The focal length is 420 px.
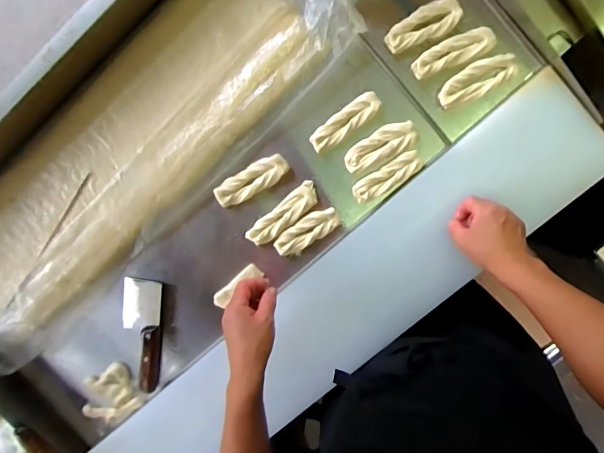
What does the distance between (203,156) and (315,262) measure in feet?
0.807

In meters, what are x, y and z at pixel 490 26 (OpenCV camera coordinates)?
(0.291, -0.308, 0.642)

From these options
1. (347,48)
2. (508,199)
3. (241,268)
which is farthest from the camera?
(508,199)

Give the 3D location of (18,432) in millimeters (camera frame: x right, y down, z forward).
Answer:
(-543, 394, 798)

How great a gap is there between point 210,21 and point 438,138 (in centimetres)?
40.1

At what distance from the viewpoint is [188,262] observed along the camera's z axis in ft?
2.377

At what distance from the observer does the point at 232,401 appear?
0.519 metres

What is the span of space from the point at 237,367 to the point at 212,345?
223 millimetres

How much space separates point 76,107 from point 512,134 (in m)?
0.738

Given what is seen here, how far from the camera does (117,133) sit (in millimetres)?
678

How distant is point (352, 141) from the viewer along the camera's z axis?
653 mm

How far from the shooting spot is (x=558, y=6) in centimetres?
66.2

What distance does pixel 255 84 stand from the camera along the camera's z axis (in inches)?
25.26

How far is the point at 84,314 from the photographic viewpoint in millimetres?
768

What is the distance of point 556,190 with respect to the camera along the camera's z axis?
731mm

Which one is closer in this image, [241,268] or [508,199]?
[241,268]

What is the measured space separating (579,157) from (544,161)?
0.053 metres

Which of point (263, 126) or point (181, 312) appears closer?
point (263, 126)

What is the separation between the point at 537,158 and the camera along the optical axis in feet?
2.345

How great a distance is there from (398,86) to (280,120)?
0.193 m

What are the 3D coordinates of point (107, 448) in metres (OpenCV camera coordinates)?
(-0.342, 0.391, 0.735)

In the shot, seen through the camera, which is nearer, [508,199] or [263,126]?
[263,126]

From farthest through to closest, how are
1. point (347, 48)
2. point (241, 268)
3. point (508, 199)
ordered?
point (508, 199)
point (241, 268)
point (347, 48)
